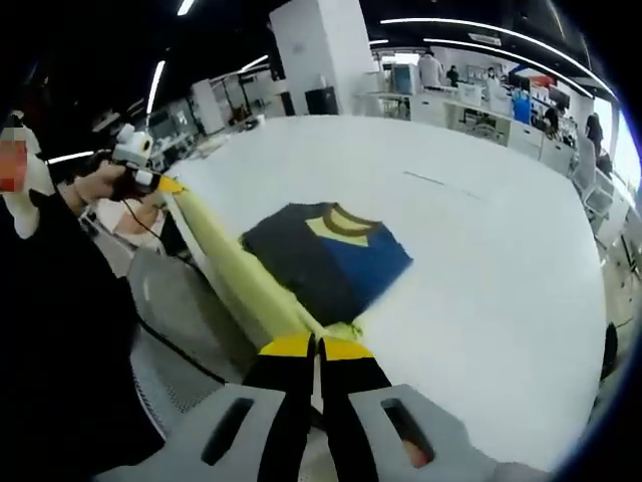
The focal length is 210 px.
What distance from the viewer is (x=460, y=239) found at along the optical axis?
13.92 inches

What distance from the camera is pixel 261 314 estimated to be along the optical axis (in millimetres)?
165

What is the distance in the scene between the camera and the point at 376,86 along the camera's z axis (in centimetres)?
203.9

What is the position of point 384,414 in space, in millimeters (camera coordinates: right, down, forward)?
(21, 53, 47)

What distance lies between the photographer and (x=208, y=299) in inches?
14.73

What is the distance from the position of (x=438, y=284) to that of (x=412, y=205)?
218 mm

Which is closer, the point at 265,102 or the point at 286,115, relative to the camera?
the point at 286,115

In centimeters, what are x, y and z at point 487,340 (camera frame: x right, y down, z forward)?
(24.6, 14.4, 20.9)

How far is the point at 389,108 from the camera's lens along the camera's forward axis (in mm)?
3544

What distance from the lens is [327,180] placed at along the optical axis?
60.7 centimetres

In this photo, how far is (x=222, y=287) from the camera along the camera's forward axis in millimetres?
384

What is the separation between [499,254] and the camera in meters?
0.302

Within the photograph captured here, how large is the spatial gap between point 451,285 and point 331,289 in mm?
201

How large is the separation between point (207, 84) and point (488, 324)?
6928mm

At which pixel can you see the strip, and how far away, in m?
(236, 266), 0.198 m

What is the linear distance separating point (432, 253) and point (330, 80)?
2.969 metres

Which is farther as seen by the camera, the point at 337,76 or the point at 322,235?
the point at 337,76

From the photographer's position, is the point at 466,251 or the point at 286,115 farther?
the point at 286,115
